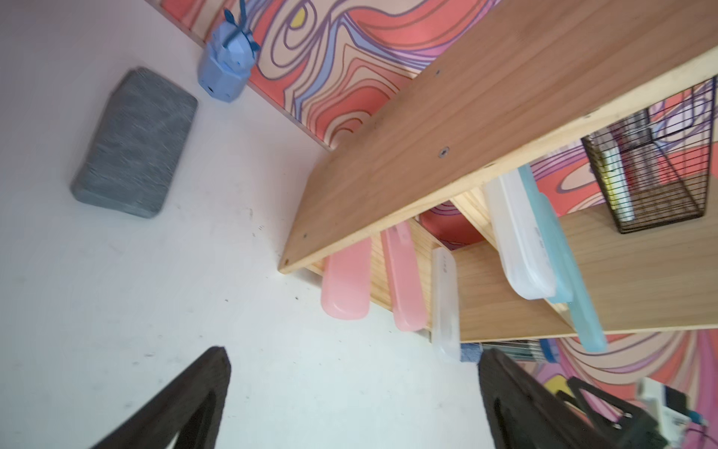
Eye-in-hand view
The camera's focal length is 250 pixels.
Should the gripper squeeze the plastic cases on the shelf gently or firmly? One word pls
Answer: Gently
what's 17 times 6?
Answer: 17 times 6 is 102.
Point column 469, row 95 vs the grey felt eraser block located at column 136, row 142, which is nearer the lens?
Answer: Point column 469, row 95
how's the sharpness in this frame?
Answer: A bit soft and blurry
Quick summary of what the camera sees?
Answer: A gripper is over a white surface with a grey block, a small blue pot-like item, and a wooden shelf holding pink, white and teal plastic cases in front of a swirly patterned backdrop.
